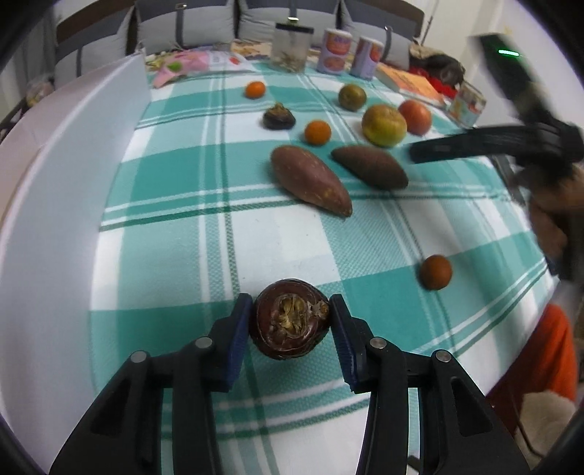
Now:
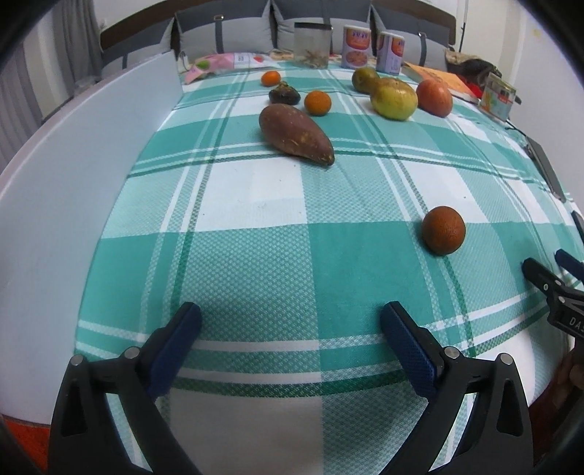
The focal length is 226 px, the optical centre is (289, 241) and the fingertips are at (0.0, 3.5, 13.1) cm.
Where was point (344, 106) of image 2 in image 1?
[338, 132]
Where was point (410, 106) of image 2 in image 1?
[401, 135]
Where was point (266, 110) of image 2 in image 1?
[284, 155]
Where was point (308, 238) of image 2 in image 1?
[345, 294]
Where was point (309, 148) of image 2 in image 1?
[332, 203]
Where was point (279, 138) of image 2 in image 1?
[301, 189]
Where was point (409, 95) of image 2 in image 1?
[402, 126]
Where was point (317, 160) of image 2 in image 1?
[337, 213]
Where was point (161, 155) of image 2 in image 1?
[159, 195]
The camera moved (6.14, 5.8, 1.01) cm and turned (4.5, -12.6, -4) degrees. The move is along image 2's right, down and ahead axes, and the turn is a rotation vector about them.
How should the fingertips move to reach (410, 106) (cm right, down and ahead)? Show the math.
Same point in image 1: (401, 135)
Lens distortion: too large to triangulate
Depth by eye ≈ 21.1 cm
Right of the camera ≈ 15.0 cm
Down from the camera ≈ -16.7 cm
Offset = (right, down, depth) - fingertips = (15.0, -16.7, 21.1) - (0.0, 3.5, 13.1) = (15.0, -20.2, 8.0) cm
Between the fingers? no
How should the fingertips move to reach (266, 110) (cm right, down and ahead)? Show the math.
Same point in image 1: (284, 155)
Lens distortion: significant, but it mostly cancels in the depth
With the camera's turn undone = (284, 155) rotated by (-4.5, 12.6, 4) degrees = (339, 175)
Parallax in x = 339 - 266 = 73 px
Pixels from centre = 339 - 289 = 50 px
Depth = (focal length × move right - pixels from centre × move ahead) / parallax = (226 × 6.14 - 50 × 1.01) / 73 = (1387.64 - 50.5) / 73 = 1337.14 / 73 = 18.3 cm
Right of the camera ≈ -2.1 cm
Down from the camera ≈ -12.1 cm
Offset = (right, down, depth) - fingertips = (-2.1, -12.1, 18.3) - (0.0, 3.5, 13.1) = (-2.1, -15.6, 5.2) cm
Between the fingers? no
